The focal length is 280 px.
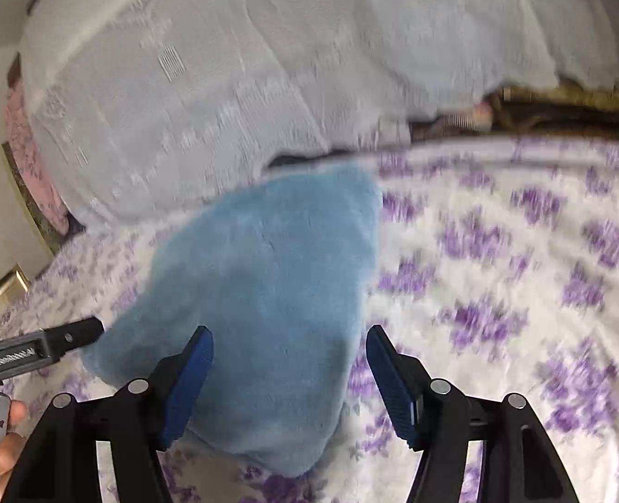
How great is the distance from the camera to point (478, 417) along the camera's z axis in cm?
6.4

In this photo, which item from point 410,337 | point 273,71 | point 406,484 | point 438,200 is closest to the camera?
point 406,484

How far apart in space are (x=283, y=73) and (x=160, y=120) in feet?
1.02

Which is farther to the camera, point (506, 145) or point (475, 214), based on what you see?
point (506, 145)

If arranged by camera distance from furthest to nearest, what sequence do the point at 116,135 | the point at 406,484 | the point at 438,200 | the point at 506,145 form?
1. the point at 116,135
2. the point at 506,145
3. the point at 438,200
4. the point at 406,484

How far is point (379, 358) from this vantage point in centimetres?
10.2

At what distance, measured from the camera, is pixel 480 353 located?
0.14 metres

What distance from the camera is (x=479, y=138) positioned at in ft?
1.32

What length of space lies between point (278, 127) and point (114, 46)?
1.623 feet

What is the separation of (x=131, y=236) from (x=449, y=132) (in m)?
0.70

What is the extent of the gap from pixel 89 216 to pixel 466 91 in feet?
3.71

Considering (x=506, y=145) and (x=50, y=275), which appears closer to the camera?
(x=506, y=145)

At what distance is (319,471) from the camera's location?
112mm

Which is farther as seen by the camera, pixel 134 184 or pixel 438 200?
pixel 134 184

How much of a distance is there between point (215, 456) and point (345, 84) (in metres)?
0.52

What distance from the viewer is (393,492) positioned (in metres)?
0.09

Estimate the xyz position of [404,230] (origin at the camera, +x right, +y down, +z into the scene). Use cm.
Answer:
(9.5, -2.1, 27.4)

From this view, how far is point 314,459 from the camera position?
11.3 cm

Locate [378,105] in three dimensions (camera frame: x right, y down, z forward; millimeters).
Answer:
(120, -249, 427)

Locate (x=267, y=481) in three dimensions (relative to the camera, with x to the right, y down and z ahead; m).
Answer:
(-0.020, 0.124, 0.115)

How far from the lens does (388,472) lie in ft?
0.33

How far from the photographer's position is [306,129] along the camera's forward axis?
0.50 meters

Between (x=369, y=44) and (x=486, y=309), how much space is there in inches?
16.89
